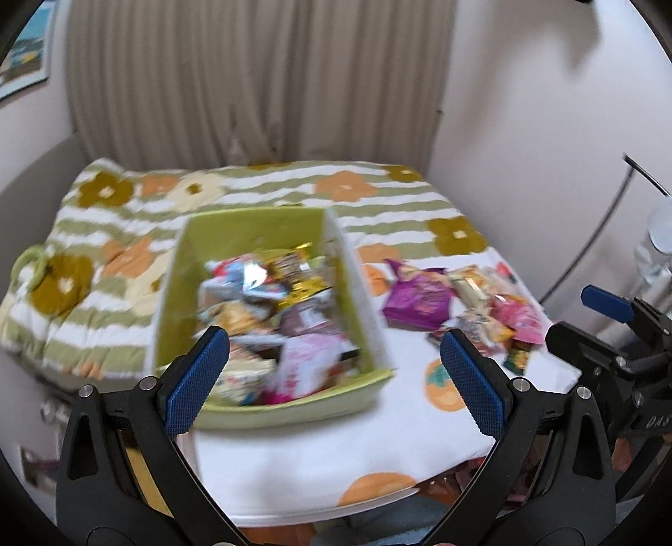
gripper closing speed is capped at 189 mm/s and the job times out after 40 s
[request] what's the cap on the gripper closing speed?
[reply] 189 mm/s
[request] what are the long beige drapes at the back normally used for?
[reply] covering a window
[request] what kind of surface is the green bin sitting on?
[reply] it's sitting on a white table with orange round shapes on it.
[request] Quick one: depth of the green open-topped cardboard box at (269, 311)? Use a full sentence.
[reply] Measured from the camera, the green open-topped cardboard box at (269, 311) is 15.0 in away.
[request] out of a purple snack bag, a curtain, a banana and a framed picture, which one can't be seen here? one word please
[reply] banana
